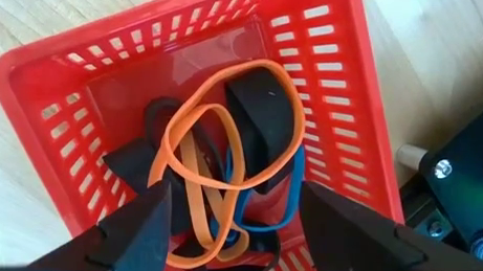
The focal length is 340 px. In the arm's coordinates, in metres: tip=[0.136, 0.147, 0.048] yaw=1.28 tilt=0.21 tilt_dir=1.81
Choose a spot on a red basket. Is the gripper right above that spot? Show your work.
Red basket: at (334, 67)
Spot straight below the gripper: (214, 155)
Offset right in the image ≈ 0.041 m
Offset up in the image ≈ 0.040 m
Image right, in the arm's axes = (cos(yaw), sin(yaw)) = (cos(1.28), sin(1.28)) = (0.287, 0.958)
Image up, in the arm's axes = (-sin(yaw), cos(yaw)) = (-0.958, 0.287)
Move = offset right * image right + offset up * image up = 0.041 * (0.287, 0.958) + 0.040 * (-0.958, 0.287) = (-0.027, 0.051) m
Goal = tip + move = (0.136, 0.147) + (-0.027, 0.051) = (0.109, 0.198) m
Length of the move = sqrt((-0.027)^2 + 0.051^2) = 0.058 m
Lined up (within 0.02 m)? 0.058 >= 0.02, so no
